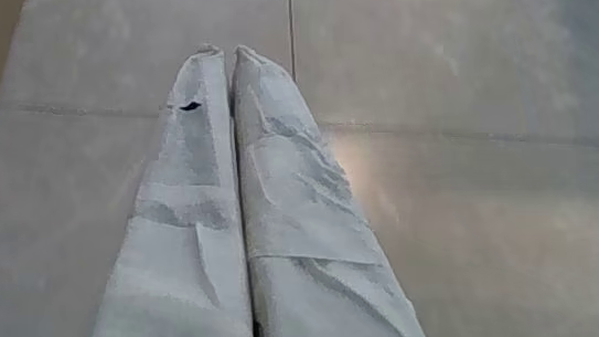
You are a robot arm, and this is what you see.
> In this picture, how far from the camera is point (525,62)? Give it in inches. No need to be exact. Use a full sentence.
The range from the camera to point (525,62) is 43 inches.
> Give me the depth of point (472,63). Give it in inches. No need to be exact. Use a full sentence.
Relative to the camera, point (472,63) sits at a depth of 43 inches.
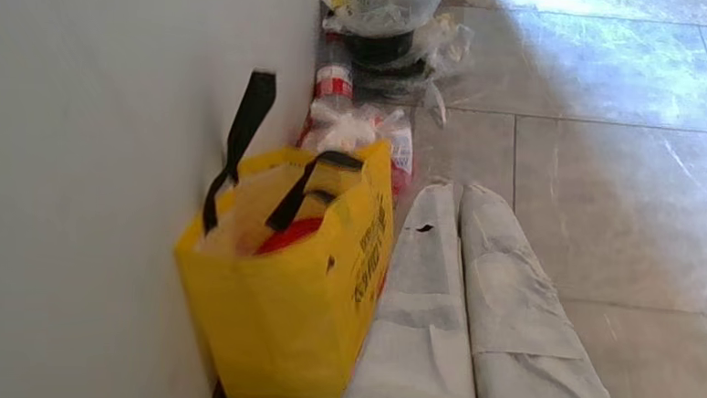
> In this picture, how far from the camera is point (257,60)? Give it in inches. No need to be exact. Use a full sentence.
The range from the camera to point (257,60) is 32 inches.
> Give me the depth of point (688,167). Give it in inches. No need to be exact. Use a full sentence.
Relative to the camera, point (688,167) sits at a depth of 40 inches.
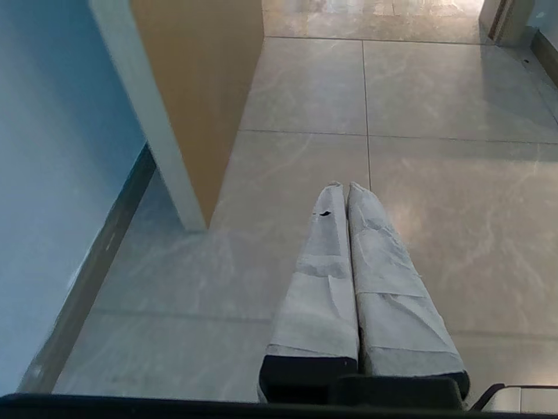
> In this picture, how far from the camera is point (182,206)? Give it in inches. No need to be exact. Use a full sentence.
The range from the camera to point (182,206) is 34 inches.
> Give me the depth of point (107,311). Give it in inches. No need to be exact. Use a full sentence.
Relative to the camera, point (107,311) sits at a depth of 32 inches.
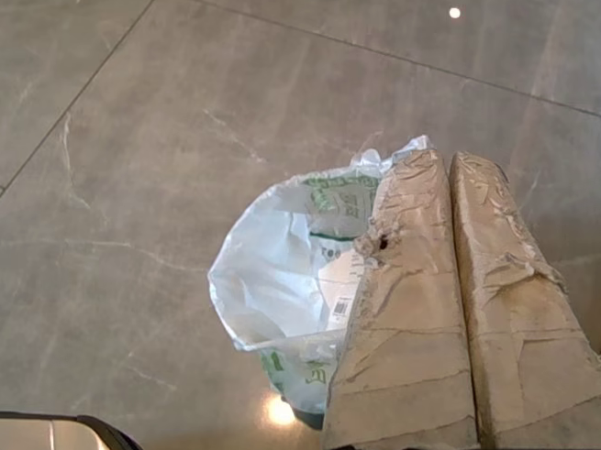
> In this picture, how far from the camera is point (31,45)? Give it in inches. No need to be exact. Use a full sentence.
The range from the camera to point (31,45) is 40 inches.
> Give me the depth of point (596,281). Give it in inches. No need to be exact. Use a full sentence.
Relative to the camera, point (596,281) sits at a depth of 28 inches.
